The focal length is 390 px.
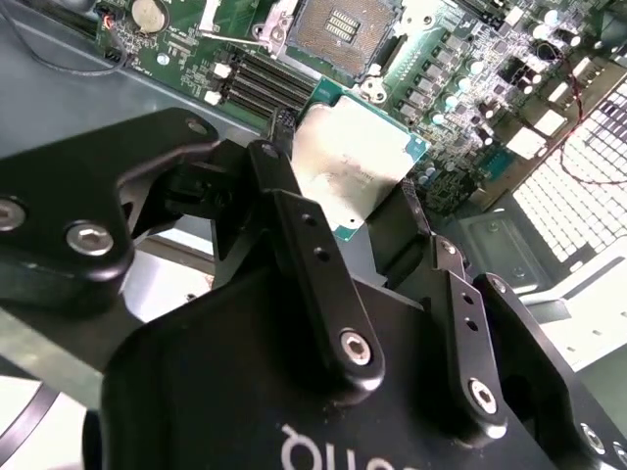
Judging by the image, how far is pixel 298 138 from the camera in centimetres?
13.8

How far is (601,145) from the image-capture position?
230 millimetres

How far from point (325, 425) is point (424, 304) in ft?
0.173

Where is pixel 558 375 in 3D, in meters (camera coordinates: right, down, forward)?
(0.063, 0.036, 0.097)

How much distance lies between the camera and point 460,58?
26.1 centimetres

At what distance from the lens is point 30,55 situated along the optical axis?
0.224 m

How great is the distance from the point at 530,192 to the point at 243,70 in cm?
21.7

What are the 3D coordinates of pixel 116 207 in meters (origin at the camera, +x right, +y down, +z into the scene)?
(-0.036, -0.005, 0.072)

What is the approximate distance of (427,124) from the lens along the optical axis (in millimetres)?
292

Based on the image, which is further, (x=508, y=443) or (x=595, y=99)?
(x=595, y=99)

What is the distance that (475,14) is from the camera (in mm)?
242

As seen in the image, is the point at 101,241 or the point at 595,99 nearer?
the point at 101,241

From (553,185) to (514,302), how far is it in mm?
174

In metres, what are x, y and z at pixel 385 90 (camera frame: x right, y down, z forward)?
(0.053, -0.102, 0.277)

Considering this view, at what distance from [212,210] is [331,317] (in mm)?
55

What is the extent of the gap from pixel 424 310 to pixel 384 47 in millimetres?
214

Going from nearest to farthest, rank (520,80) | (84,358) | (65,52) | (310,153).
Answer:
(84,358) → (310,153) → (65,52) → (520,80)

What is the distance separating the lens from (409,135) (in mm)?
139

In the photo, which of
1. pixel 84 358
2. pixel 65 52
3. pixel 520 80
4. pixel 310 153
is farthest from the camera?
pixel 520 80

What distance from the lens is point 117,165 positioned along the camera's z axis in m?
0.080

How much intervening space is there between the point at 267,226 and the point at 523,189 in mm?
249

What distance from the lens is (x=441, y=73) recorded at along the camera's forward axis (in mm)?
267
